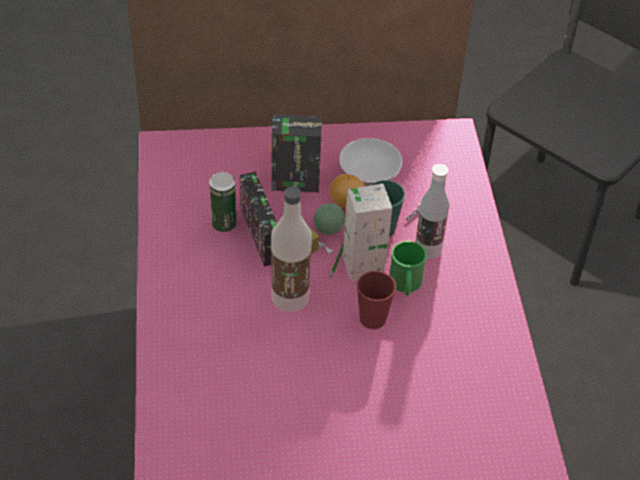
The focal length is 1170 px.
the depth at the box at [257, 214]?
[a] 5.05m
[b] 2.38m
b
Give the depth of the bottle at [291, 256] relative to the camera.
[a] 4.67m
[b] 0.50m
[c] 2.22m
[d] 1.05m
c
For this image, determine the depth of the spot at pixel [514, 228].
[a] 1.79m
[b] 7.66m
[c] 3.71m
c
How far away does the spot at pixel [634, 433] sit from the point where this was shot?
[a] 6.85m
[b] 3.21m
b
Between the box at [257, 214] and the bottle at [291, 256], how far is it?
[a] 0.20m
[b] 0.56m
[c] 0.40m
[d] 0.28m
a
Now determine: the spot at pixel [90, 414] or the spot at pixel [347, 263], which is farther from the camera?
[a] the spot at pixel [347, 263]
[b] the spot at pixel [90, 414]
b
